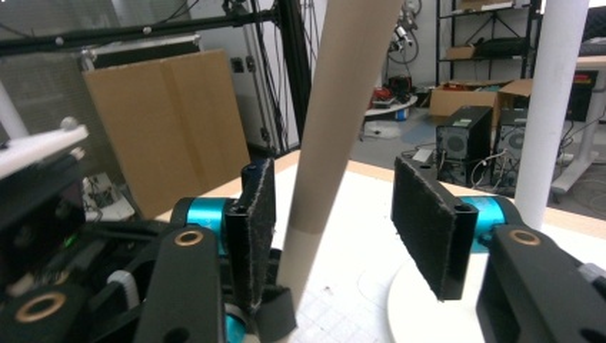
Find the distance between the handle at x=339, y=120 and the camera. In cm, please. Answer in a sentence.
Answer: The estimated depth of the handle at x=339, y=120 from the camera is 7.9cm.
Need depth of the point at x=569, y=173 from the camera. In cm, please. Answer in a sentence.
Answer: From the lens, the point at x=569, y=173 is about 155.8cm away.
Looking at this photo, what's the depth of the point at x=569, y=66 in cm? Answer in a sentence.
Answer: From the lens, the point at x=569, y=66 is about 17.2cm away.
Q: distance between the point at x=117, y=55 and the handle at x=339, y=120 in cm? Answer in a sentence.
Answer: The handle at x=339, y=120 lies at a distance from the point at x=117, y=55 of about 211.5cm.
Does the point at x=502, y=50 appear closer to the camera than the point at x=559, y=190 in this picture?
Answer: nope
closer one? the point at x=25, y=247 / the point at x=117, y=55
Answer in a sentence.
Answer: Between the point at x=25, y=247 and the point at x=117, y=55, the one more in the foreground is the point at x=25, y=247.
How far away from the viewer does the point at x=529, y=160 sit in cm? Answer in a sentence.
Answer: The photo places the point at x=529, y=160 at a depth of 20.5cm.
